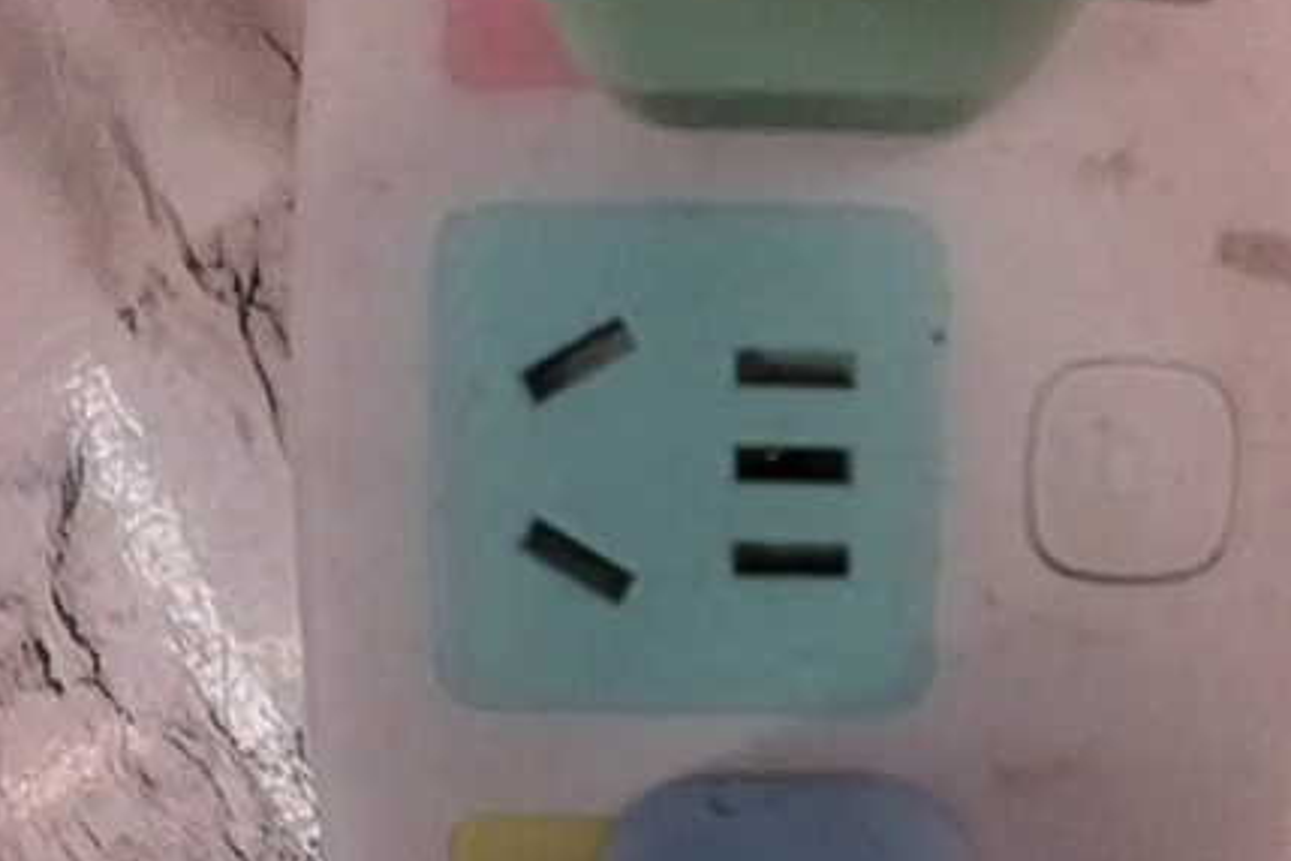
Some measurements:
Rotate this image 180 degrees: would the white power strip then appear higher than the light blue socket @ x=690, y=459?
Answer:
no
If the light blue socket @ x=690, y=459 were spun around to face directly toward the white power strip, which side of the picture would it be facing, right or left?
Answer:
right
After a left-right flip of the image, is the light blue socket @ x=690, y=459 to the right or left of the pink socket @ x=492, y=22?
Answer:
left
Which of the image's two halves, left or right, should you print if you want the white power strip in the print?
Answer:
right
